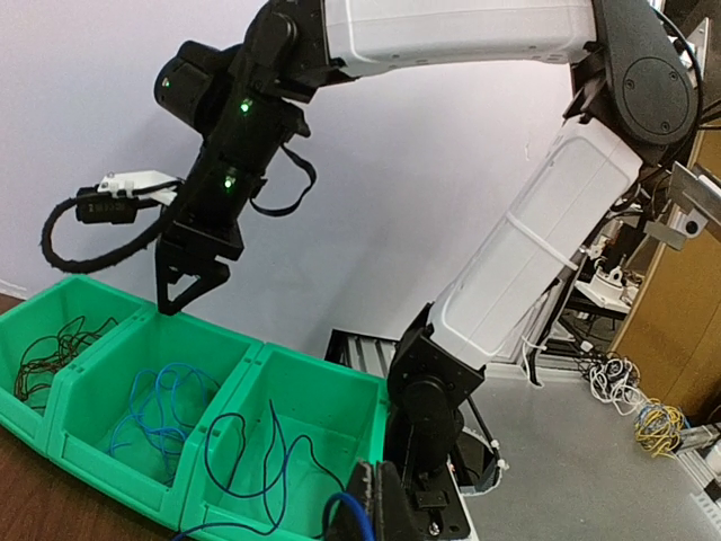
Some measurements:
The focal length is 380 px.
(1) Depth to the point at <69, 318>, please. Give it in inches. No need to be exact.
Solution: 13 inches.
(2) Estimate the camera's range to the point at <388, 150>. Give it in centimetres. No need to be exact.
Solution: 43 centimetres.
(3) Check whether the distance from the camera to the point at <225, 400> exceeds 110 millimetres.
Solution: Yes.
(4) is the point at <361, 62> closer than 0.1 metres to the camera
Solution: No.
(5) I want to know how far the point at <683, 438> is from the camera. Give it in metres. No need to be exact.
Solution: 0.42 metres.
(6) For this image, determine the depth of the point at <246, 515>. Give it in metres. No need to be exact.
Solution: 0.25 metres.
